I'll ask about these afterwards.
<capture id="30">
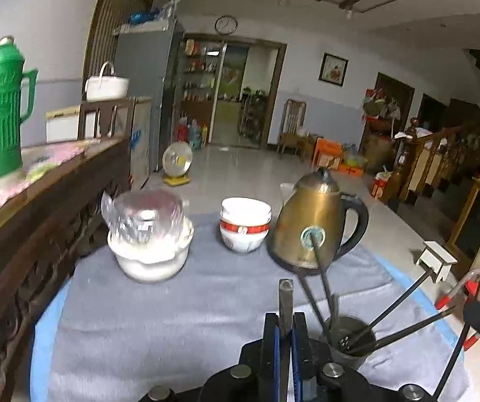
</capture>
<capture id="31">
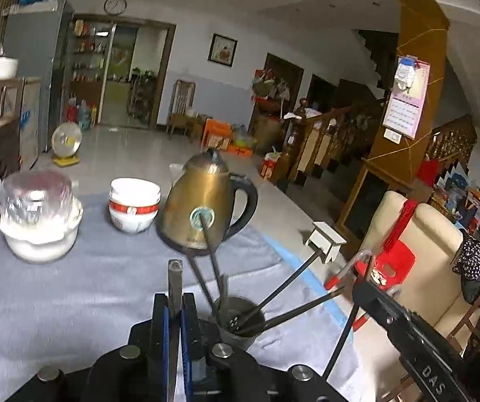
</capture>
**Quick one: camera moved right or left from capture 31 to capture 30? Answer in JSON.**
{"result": "left"}

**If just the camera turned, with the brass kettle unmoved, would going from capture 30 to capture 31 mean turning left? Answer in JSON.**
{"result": "no"}

